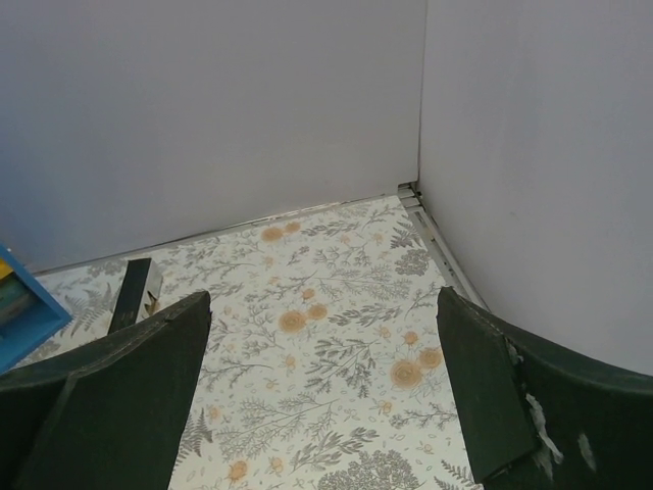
**How far is pixel (x=81, y=91) from me, looking through this camera? Tell me briefly.**
Looks like 56.9 centimeters.

**What's the camera's distance to pixel (x=413, y=320)? Tell me briefly.**
Somewhere near 57.9 centimeters.

**I need the actual distance from pixel (x=173, y=364) to pixel (x=413, y=320), not the on-screen one. Tell me briefly.**
Just about 49.9 centimeters.

**Camera distance of pixel (x=273, y=420)? Answer in a sentence.**
I'd estimate 49.7 centimeters.

**Can you see whether pixel (x=173, y=364) or pixel (x=424, y=248) is farther from the camera? Answer in a sentence.**
The more distant is pixel (x=424, y=248).

**What depth does the camera see pixel (x=511, y=413) at? Answer in a sentence.**
Pixel (x=511, y=413) sits about 9.0 centimeters away.

**Any idea how far pixel (x=237, y=415) is from pixel (x=273, y=420)? Tell me briefly.**
Around 4.9 centimeters.

